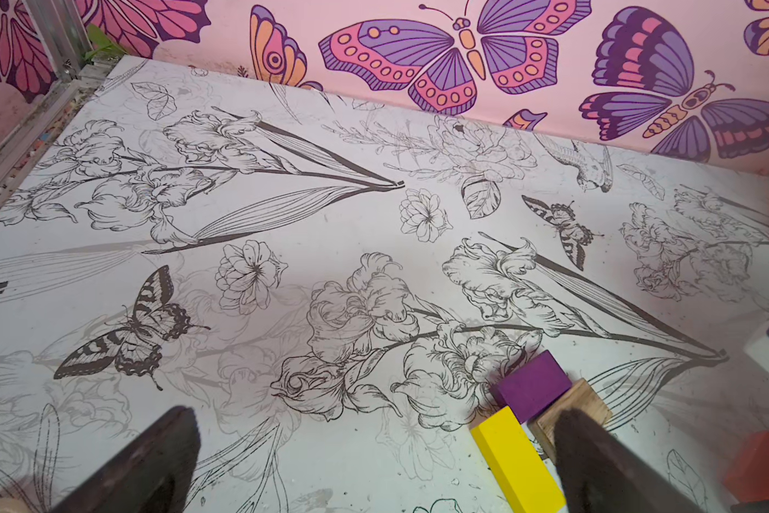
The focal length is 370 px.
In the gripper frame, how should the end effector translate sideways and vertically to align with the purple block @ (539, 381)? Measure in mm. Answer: 125 mm right, 144 mm down.
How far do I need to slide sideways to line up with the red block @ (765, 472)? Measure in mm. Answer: 290 mm right.
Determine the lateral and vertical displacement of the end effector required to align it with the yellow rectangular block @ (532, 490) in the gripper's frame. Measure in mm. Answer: 100 mm right, 165 mm down.
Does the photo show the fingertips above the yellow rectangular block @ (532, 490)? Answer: Yes.
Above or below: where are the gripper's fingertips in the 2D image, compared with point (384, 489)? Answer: Above.
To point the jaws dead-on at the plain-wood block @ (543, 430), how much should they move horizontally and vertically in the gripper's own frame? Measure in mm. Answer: 119 mm right, 157 mm down.
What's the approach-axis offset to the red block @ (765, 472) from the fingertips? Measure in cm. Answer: 10.4 cm.
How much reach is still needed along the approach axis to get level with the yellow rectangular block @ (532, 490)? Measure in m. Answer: 0.076 m.
